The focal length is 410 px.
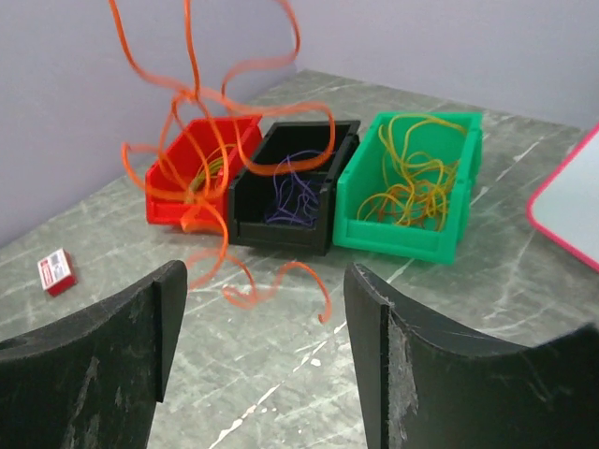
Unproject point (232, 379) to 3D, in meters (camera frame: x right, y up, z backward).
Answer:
(-0.062, -0.142, -0.370)

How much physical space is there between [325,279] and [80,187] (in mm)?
490

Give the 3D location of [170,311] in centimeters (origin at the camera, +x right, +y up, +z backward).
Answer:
(-4.2, -2.8, -13.1)

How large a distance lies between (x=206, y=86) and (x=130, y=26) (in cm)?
16.9

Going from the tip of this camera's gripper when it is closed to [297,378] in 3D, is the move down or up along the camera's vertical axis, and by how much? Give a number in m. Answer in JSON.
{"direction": "down", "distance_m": 0.117}

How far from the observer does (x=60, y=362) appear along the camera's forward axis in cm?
6.5

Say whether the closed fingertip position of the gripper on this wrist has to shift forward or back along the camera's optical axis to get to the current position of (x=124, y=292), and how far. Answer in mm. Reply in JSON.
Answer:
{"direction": "back", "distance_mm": 39}

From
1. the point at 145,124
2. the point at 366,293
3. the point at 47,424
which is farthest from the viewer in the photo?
the point at 145,124

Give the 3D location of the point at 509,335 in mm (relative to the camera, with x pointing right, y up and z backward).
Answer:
(175, -93, -347)

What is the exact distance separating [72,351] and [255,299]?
36.8 cm

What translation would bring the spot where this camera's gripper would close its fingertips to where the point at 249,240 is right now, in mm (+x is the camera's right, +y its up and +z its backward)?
(-44, -1, -311)

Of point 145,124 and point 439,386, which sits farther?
point 145,124

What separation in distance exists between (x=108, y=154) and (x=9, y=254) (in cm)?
22.2

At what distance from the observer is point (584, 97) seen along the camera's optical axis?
508 millimetres

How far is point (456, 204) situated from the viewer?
0.37m

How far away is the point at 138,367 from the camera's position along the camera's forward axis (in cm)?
10.0

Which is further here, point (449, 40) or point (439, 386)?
point (449, 40)

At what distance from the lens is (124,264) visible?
0.52 metres

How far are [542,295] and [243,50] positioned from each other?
2.193ft

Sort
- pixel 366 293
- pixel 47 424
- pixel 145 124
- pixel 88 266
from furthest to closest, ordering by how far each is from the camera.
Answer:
1. pixel 145 124
2. pixel 88 266
3. pixel 366 293
4. pixel 47 424

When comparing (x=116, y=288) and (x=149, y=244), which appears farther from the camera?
(x=149, y=244)

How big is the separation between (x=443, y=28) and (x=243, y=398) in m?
0.56

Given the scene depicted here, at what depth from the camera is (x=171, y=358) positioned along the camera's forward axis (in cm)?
13.1

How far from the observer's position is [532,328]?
0.35 m

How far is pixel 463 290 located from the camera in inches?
15.33

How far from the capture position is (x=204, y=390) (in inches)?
14.44

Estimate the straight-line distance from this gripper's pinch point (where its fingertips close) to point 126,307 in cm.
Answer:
5.9
